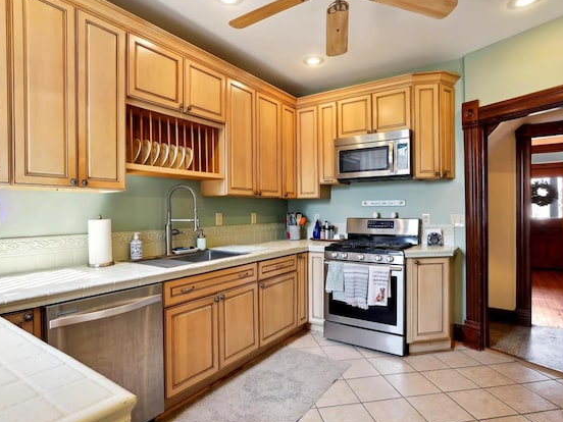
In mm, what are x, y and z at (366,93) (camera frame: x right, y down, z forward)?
(844, -1169, 3235)

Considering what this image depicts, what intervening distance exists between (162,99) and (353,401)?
2373 mm

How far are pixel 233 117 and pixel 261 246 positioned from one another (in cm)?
123

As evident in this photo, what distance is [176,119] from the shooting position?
8.13ft

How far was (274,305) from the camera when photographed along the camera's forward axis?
281cm

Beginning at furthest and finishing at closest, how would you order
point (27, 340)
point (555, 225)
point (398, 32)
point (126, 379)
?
point (555, 225) → point (398, 32) → point (126, 379) → point (27, 340)

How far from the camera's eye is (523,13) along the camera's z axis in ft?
7.81

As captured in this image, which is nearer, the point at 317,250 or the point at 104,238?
the point at 104,238

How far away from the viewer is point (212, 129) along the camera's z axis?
9.22 feet

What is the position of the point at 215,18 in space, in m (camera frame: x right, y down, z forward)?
(-0.48, -1.40, 2.37)

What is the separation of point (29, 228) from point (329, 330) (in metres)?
2.48

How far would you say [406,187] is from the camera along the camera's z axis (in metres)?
3.36

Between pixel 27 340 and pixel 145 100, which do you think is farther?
pixel 145 100

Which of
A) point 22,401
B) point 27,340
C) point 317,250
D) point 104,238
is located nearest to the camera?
point 22,401

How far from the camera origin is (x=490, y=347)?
2.92 meters

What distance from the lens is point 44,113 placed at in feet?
5.46

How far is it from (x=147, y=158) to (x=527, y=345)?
11.8 feet

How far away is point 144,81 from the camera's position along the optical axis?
6.92 ft

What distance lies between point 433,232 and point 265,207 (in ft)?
5.84

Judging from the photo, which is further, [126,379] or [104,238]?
[104,238]

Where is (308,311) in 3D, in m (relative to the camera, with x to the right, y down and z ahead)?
(0.27, 1.00, 3.24)

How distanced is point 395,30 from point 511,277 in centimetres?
283

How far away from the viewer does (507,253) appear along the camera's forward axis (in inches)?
139
